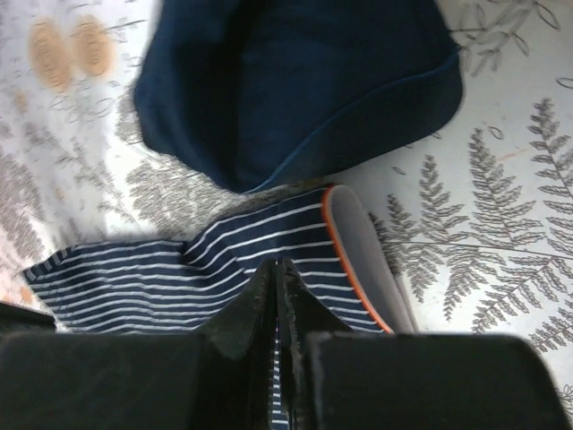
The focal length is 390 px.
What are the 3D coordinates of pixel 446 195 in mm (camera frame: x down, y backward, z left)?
(-7, -143, -58)

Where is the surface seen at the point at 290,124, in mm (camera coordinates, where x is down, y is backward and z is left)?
(-27, -117, -1)

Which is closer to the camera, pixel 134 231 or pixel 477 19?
pixel 477 19

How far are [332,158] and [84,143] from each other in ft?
0.585

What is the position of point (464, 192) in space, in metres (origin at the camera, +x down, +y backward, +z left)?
(-0.008, -0.139, -0.064)

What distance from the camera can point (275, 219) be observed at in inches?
6.47

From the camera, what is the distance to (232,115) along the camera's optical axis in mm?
116

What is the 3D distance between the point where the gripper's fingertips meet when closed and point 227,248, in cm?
4.5

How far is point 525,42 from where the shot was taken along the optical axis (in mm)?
116

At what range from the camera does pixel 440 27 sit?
9.6cm

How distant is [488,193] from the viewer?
136 mm

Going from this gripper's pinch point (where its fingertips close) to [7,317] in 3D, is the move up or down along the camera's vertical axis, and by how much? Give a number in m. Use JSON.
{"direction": "down", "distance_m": 0.038}

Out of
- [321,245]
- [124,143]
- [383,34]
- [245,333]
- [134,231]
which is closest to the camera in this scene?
[245,333]

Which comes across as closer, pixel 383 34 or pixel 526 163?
pixel 383 34

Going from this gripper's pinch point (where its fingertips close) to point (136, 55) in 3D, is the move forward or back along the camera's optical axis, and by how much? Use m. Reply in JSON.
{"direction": "forward", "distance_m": 0.043}

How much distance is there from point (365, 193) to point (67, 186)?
0.214 meters

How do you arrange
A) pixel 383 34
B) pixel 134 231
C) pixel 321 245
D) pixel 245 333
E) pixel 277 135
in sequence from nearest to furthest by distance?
pixel 245 333
pixel 383 34
pixel 277 135
pixel 321 245
pixel 134 231

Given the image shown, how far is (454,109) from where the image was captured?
0.408 ft

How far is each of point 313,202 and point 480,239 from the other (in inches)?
2.47

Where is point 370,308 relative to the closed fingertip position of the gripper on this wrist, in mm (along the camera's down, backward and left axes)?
(17, -3, -36)

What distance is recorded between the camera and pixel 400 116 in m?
0.119

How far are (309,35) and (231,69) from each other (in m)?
0.024

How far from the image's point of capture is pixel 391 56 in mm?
102

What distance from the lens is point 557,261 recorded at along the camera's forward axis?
13.2 cm

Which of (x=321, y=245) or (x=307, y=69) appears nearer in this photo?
(x=307, y=69)

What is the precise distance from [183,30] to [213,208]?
0.122 metres

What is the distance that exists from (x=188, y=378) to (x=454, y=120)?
0.129 meters
